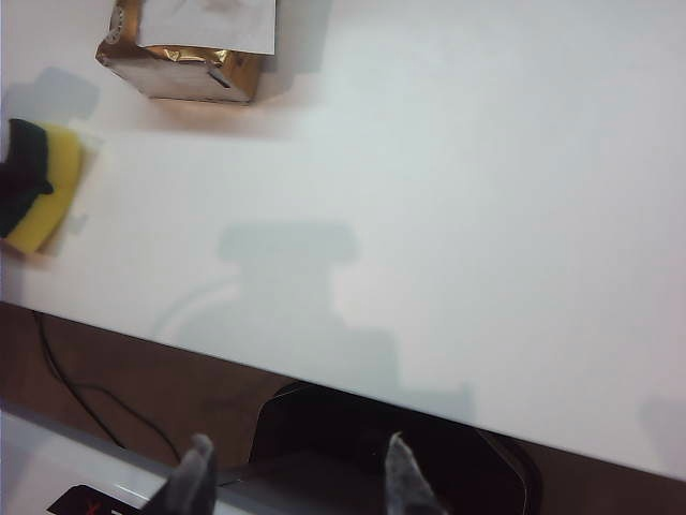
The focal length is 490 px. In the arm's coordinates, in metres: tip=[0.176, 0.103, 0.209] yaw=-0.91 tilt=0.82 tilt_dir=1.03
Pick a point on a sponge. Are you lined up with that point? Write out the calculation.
Sponge: pixel (39, 172)
Going straight down, the gripper lands at: (458, 391)
Offset right in the picture ≈ -0.313 m
Offset up in the picture ≈ 0.152 m
Picture right, in the arm's axes = (cos(yaw), sin(yaw)) = (cos(-0.91), sin(-0.91)) = (0.614, -0.790)
Picture up, in the arm's axes = (-sin(yaw), cos(yaw)) = (0.790, 0.614)
Move = offset right · picture right + offset up · picture up = -0.313 · (0.614, -0.790) + 0.152 · (0.790, 0.614) = (-0.072, 0.341) m
New position = tip + move = (0.176, 0.103) + (-0.072, 0.341) = (0.104, 0.444) m
Distance to move = √((-0.072)² + 0.341²) = 0.349 m
Lined up (within 0.02 m)? 0.349 ≥ 0.02, so no
